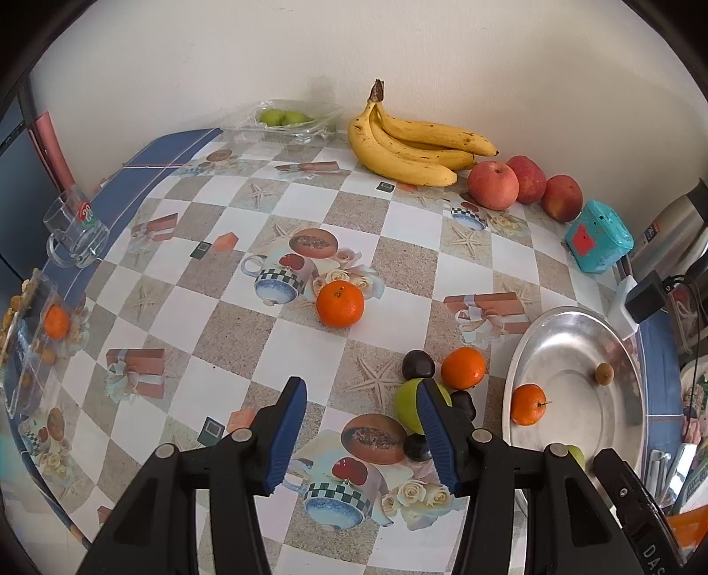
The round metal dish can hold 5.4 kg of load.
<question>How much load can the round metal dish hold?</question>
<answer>The round metal dish can hold 5.4 kg.</answer>
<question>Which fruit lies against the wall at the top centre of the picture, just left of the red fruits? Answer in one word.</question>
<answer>Bananas</answer>
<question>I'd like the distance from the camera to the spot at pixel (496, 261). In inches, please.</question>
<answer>11.2 in</answer>
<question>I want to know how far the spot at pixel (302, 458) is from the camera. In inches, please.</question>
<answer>7.2 in</answer>
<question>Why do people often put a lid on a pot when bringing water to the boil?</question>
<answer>A lid traps heat and steam, so the water boils faster.</answer>
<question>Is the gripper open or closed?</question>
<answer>It is open.</answer>
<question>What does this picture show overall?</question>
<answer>A two-fingered gripper is held over a table with a checkered, patterned cloth, on which various fruits, a metal dish and other household items are laid out.</answer>
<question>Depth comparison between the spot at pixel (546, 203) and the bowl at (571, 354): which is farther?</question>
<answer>the spot at pixel (546, 203)</answer>
